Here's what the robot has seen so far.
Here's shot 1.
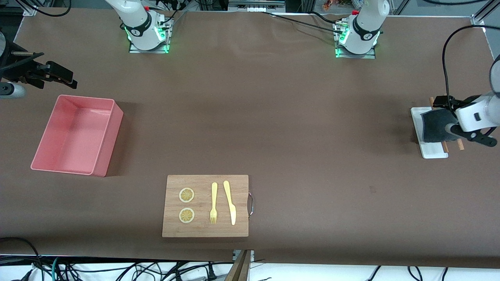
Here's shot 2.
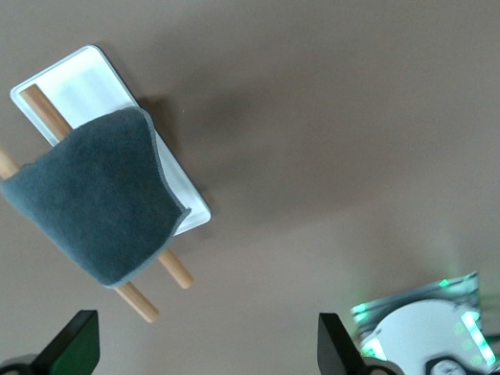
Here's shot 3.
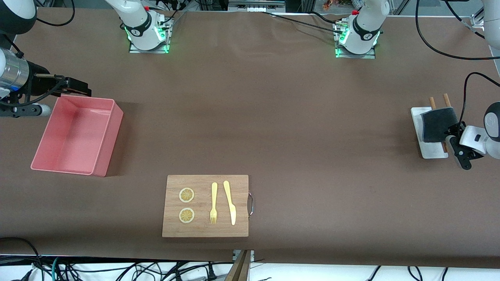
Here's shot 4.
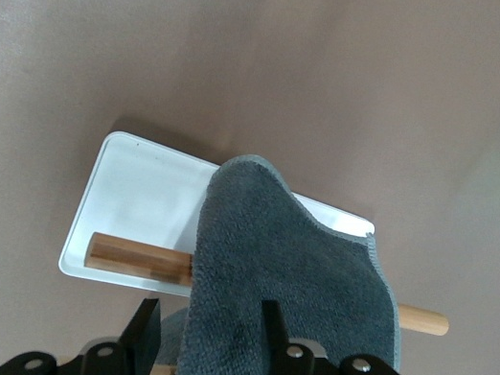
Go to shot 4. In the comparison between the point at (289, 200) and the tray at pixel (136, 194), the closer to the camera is the point at (289, 200).
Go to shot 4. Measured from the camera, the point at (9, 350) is 26.8 cm away.
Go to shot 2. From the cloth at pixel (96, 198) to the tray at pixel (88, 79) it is 13.8 cm.
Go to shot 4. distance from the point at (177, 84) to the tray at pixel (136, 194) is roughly 7.9 cm
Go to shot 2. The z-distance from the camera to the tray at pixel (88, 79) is 36.5 cm.
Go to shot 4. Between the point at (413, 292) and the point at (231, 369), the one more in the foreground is the point at (231, 369).
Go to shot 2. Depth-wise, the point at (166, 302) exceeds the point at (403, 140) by 12.1 cm.
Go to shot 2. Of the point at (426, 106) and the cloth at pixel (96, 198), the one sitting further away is the point at (426, 106).
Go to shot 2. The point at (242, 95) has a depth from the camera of 39.5 cm.
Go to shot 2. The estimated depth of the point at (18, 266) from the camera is 49.9 cm.
